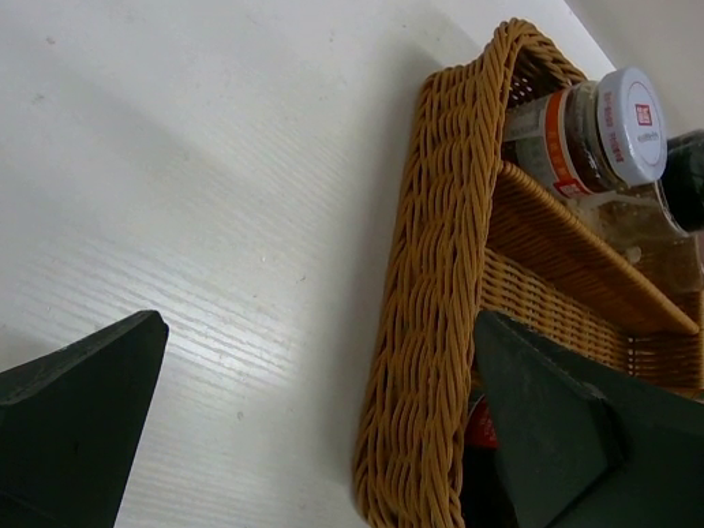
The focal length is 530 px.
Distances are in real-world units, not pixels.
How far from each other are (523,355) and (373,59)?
0.790 ft

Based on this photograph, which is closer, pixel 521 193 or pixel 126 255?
pixel 126 255

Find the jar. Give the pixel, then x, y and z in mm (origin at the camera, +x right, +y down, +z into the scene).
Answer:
(603, 134), at (125, -65, 268)

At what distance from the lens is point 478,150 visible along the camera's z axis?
0.257m

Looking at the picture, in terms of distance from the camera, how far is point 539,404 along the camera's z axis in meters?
0.104

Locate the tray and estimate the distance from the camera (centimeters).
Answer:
[433, 340], 23.6 centimeters

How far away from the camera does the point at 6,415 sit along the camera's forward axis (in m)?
0.079

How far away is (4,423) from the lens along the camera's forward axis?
0.079 meters

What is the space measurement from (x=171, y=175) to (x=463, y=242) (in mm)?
129

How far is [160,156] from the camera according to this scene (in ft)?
0.709

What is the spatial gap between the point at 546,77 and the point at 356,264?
6.81 inches

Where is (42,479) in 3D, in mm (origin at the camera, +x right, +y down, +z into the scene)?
(-53, 37, 89)

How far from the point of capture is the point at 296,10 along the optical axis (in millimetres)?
276

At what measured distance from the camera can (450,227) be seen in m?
0.257

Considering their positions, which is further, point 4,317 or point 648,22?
point 648,22

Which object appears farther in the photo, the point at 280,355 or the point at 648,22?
the point at 648,22

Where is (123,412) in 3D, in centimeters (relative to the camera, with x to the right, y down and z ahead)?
(-5.3, 3.5, 12.2)

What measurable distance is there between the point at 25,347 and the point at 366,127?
0.651 ft

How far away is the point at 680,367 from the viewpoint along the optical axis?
0.403m
